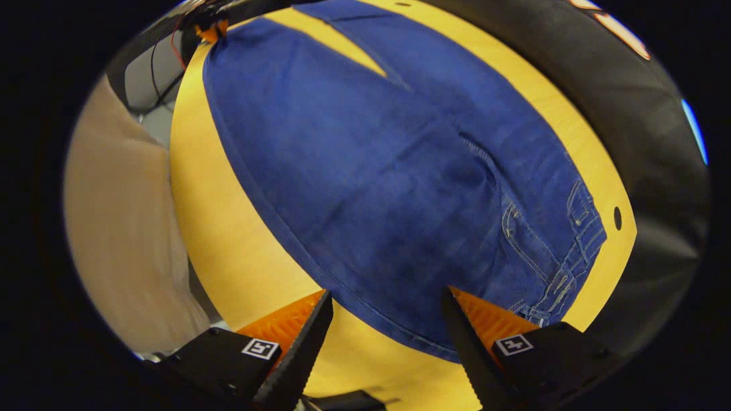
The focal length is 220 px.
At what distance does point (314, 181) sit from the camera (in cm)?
18.8

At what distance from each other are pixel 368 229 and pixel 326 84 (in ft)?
0.627

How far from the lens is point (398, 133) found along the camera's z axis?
19.8 centimetres

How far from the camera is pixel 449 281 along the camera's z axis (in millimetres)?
173

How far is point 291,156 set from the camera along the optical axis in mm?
192

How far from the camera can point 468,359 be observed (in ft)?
0.237

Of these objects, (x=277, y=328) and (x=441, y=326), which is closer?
(x=277, y=328)

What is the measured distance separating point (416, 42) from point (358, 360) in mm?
499

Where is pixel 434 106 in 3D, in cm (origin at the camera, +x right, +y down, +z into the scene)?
(7.7, -13.0, 21.6)

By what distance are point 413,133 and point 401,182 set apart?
6.0 centimetres

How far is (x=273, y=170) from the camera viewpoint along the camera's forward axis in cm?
19.0

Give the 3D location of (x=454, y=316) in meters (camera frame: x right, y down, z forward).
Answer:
(0.055, 0.081, 0.113)

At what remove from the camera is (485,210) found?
18.4 centimetres

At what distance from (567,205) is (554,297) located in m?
0.137

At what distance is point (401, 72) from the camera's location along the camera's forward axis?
0.233 meters

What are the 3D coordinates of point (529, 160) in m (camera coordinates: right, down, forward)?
(0.197, -0.062, 0.202)

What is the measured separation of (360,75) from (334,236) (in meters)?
0.214

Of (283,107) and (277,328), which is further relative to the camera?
(283,107)

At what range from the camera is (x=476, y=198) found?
0.186 metres

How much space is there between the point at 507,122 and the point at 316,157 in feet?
0.785
